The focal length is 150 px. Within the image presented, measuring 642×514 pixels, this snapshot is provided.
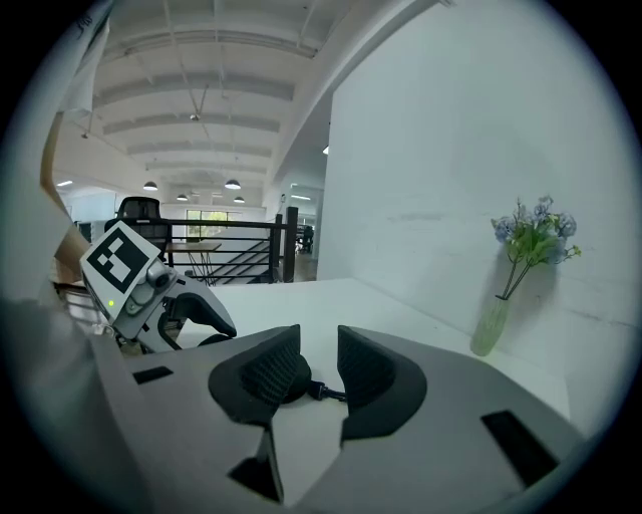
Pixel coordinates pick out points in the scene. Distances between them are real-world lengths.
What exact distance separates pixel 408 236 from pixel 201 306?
1.801 ft

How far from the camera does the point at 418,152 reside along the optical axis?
394mm

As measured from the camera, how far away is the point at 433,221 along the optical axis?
0.38m

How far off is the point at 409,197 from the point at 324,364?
1.715 ft

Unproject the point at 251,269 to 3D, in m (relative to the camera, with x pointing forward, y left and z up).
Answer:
(2.403, 1.197, -0.289)

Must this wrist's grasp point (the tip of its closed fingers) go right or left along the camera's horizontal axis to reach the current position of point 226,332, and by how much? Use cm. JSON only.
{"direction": "left", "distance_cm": 13.1}

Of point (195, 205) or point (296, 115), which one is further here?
point (195, 205)

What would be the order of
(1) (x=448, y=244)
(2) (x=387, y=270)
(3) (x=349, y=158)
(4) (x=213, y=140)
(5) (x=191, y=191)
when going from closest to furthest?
(1) (x=448, y=244) < (2) (x=387, y=270) < (3) (x=349, y=158) < (4) (x=213, y=140) < (5) (x=191, y=191)

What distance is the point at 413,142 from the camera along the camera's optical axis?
40.3 cm

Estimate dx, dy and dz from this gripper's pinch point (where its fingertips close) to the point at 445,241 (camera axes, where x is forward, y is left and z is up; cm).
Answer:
(23.8, -34.4, 8.3)

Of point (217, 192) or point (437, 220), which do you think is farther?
point (217, 192)

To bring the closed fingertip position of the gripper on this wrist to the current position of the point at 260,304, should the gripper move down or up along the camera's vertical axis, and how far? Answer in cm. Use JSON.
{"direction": "down", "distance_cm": 9.8}

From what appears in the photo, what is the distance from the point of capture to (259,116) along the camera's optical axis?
100.30 inches

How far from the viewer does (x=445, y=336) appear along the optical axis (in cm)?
27.4

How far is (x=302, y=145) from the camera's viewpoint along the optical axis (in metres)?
1.87

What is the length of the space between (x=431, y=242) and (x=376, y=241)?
229 mm

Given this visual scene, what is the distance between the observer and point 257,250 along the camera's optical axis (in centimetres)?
231.8

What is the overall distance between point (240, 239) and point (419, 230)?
2.09 m

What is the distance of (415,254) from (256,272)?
2.47 metres

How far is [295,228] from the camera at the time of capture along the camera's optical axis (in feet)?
6.99

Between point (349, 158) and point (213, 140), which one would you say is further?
point (213, 140)

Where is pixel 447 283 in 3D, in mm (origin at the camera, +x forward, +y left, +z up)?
(334, -338, -84)

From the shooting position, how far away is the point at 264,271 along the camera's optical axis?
2469 millimetres

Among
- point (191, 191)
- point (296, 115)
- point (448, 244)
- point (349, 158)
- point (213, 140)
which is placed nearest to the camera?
point (448, 244)

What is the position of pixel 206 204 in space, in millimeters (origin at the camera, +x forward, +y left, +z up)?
(4740, 4378, 1816)

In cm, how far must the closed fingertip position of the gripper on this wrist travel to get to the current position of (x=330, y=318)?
29.2

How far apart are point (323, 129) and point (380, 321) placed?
1964mm
